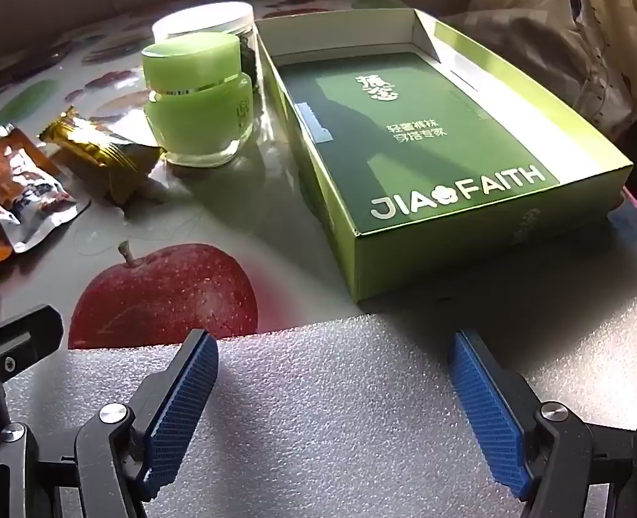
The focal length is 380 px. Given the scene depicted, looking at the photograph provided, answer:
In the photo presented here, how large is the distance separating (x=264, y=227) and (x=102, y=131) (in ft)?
0.388

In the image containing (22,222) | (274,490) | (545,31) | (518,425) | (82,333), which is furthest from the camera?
(545,31)

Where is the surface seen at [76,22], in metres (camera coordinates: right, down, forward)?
(-0.452, -0.424, 0.498)

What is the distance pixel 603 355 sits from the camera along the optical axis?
4.53 inches

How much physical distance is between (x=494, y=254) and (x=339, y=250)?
0.065m

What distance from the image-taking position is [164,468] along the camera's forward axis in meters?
0.070

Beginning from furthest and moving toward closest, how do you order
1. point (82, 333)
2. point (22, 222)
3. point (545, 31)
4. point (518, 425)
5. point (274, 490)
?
point (545, 31) → point (22, 222) → point (82, 333) → point (274, 490) → point (518, 425)

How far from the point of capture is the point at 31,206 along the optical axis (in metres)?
0.172

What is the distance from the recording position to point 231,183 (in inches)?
7.37

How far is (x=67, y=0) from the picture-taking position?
1.515 ft

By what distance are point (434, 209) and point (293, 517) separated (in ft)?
0.446

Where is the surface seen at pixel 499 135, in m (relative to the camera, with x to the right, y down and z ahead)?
(0.109, -0.073, 0.204)

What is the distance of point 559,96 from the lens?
479 mm

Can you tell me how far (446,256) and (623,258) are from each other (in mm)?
103

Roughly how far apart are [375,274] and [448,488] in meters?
0.075

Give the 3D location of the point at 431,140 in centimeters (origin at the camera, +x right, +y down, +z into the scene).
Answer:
(6.4, -6.6, 20.1)

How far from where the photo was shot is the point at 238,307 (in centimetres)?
14.3

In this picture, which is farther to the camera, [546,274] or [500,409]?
[546,274]

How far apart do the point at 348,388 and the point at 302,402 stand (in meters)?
0.015

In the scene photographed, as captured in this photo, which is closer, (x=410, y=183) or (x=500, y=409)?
(x=500, y=409)

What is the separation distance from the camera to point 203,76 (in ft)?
0.517

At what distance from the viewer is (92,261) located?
0.158 meters

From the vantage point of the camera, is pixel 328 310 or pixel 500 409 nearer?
pixel 500 409
